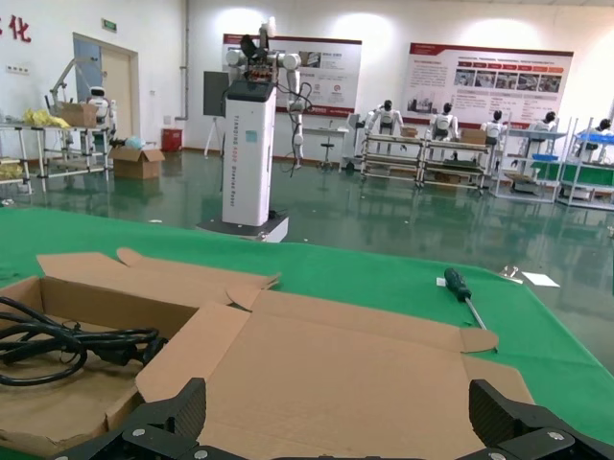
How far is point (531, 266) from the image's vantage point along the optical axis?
3136 mm

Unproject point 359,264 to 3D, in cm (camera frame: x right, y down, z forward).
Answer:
(10.1, 6.4, 76.2)

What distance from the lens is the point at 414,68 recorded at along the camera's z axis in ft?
20.135

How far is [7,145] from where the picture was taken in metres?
4.361

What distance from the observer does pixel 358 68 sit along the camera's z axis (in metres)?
6.241

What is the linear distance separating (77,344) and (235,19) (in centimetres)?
719.7

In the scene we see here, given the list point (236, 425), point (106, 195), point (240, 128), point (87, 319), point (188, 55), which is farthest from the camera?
point (188, 55)

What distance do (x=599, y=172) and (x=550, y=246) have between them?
7.227 ft

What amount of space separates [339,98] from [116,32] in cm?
358.3

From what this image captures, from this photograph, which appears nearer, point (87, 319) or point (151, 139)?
point (87, 319)

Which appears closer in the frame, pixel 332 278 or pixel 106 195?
pixel 332 278

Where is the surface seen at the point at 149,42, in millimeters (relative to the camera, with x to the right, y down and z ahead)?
(-2634, -3128, 6132)

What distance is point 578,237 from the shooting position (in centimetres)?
409.9

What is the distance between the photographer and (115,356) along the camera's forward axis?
384 mm

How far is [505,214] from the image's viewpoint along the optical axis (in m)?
4.787

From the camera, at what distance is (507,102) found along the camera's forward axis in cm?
601.4

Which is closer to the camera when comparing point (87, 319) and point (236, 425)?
point (236, 425)

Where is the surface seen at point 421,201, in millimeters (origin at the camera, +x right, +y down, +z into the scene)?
(1515, -412, 5062)

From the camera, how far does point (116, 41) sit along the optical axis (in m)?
5.601

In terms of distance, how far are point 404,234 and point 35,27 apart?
512.6 centimetres

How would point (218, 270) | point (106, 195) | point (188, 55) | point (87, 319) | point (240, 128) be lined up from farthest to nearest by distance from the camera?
point (188, 55), point (106, 195), point (240, 128), point (218, 270), point (87, 319)

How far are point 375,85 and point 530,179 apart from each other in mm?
2851

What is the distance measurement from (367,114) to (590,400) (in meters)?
6.282
